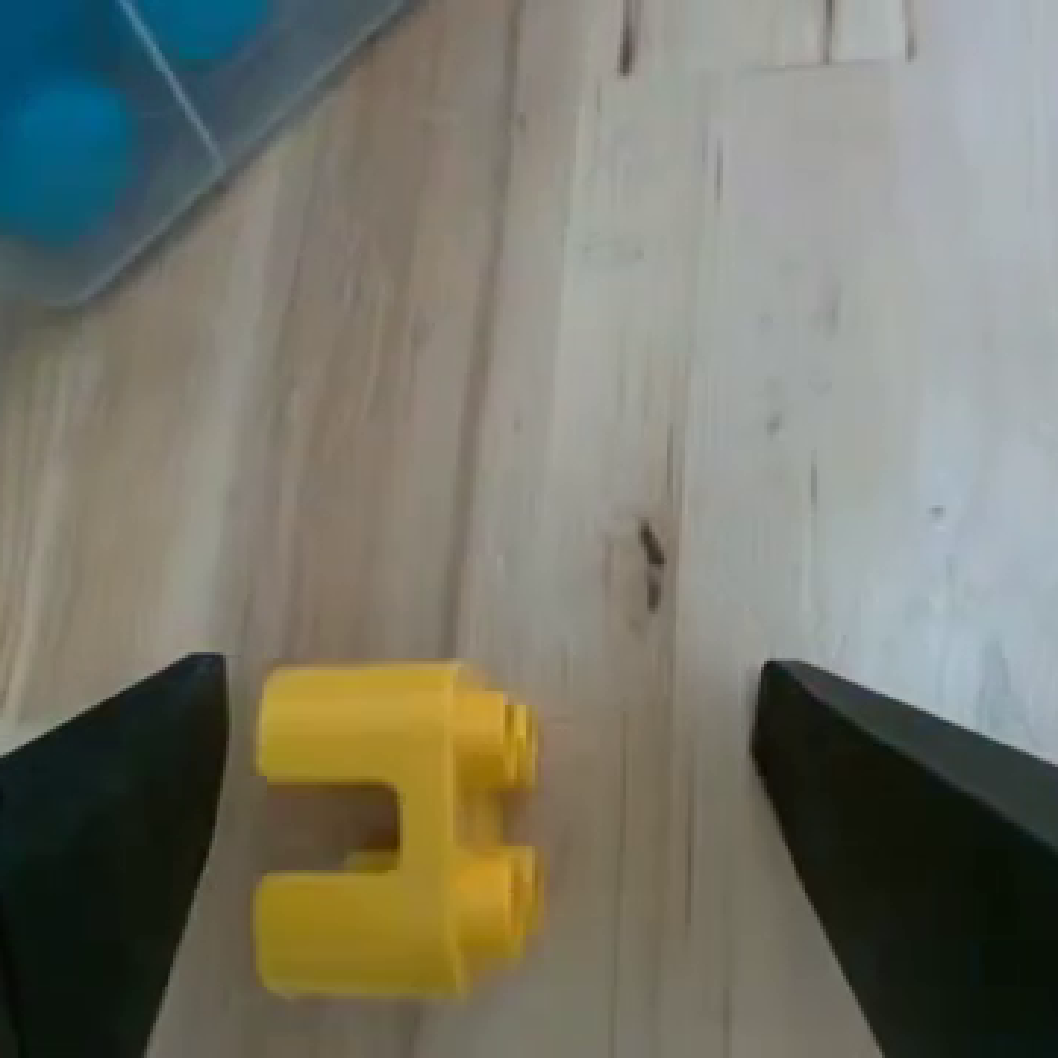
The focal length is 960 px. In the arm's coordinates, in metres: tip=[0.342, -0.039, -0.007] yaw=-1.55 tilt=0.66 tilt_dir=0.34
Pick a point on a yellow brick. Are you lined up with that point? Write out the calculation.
Yellow brick: pixel (389, 859)
Spot straight below the gripper: (502, 694)
Gap right in the picture ≈ -0.010 m
Gap up in the picture ≈ -0.018 m
Picture right, in the arm's axes = (cos(yaw), sin(yaw)) = (cos(-1.55), sin(-1.55)) = (0.021, -1.000)
Picture up, in the arm's axes = (-sin(yaw), cos(yaw)) = (1.000, 0.021)
Move = gap right × picture right + gap up × picture up = -0.010 × (0.021, -1.000) + (-0.018) × (1.000, 0.021) = (-0.018, 0.010) m
Goal = tip + move = (0.342, -0.039) + (-0.018, 0.010) = (0.324, -0.029) m
Length of the move = √((-0.018)² + 0.010²) = 0.021 m
Lined up (within 0.02 m)? 0.021 ≥ 0.02, so no
